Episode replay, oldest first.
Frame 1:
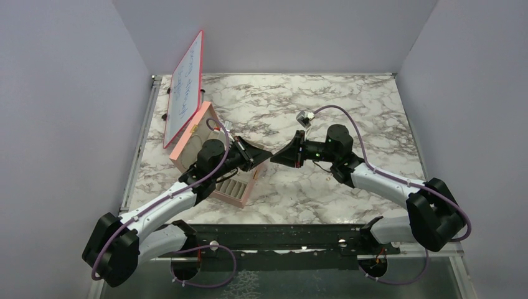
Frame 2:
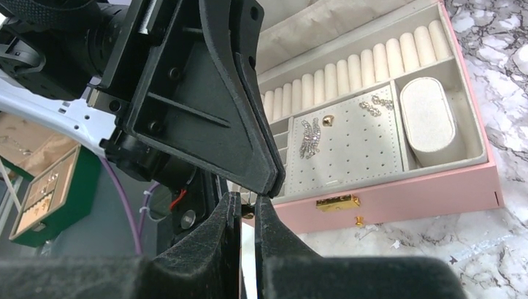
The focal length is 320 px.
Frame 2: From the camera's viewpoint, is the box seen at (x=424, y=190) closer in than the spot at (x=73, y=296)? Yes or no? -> No.
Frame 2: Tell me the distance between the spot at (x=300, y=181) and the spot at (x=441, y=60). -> 6.1 inches.
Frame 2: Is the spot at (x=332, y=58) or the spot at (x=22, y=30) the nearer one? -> The spot at (x=22, y=30).
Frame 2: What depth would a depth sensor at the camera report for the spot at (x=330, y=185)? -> 10.4 inches.
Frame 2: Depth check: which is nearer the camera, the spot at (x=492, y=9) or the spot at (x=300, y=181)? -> The spot at (x=300, y=181).
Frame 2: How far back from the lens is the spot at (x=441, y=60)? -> 10.4 inches.
